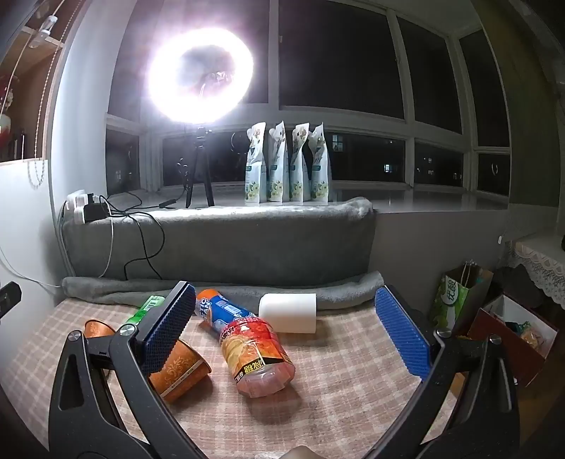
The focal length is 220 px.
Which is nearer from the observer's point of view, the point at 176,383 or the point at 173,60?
the point at 176,383

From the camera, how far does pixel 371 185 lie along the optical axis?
123.9 cm

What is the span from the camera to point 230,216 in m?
0.427

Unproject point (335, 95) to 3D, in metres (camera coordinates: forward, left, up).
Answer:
(1.101, -0.304, 0.754)

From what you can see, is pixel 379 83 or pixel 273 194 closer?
pixel 273 194

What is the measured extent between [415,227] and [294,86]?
3.357 feet

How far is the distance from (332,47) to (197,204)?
127.4 cm

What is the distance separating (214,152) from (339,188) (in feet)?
2.464

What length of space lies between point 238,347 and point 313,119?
45.78 inches

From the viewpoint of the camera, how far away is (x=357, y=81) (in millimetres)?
1088

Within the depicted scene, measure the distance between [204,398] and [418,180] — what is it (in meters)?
1.572

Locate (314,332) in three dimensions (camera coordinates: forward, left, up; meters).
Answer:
(0.334, -0.052, -0.184)

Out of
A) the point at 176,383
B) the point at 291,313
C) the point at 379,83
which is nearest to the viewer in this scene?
the point at 176,383

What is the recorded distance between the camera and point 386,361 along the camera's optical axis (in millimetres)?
267

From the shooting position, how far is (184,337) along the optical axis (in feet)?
1.088

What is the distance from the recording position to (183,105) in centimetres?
44.1

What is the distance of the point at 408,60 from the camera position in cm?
103.9

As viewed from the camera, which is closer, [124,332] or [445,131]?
[124,332]

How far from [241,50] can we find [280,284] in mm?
568

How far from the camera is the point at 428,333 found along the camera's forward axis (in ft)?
0.209

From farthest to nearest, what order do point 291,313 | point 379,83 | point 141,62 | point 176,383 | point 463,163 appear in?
1. point 463,163
2. point 379,83
3. point 141,62
4. point 291,313
5. point 176,383

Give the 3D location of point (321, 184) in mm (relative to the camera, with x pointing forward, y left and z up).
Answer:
(599, -106, 109)

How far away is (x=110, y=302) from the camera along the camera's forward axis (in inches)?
14.75
